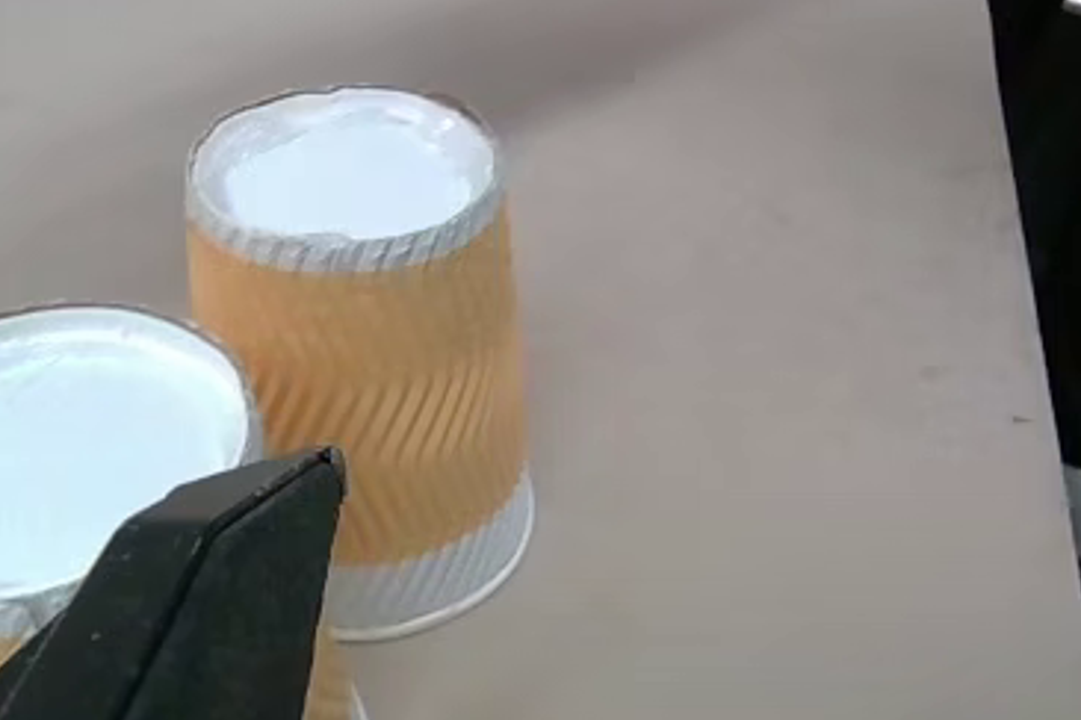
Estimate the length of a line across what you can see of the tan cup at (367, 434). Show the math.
True size ≈ 10.2 cm
Edge pixels: (332, 93), (389, 636)
Size in pixels = √((389 − 332)² + (636 − 93)²) = 546 px
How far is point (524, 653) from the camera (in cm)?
22.6
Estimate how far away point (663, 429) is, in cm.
27.4
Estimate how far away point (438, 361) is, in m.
0.200
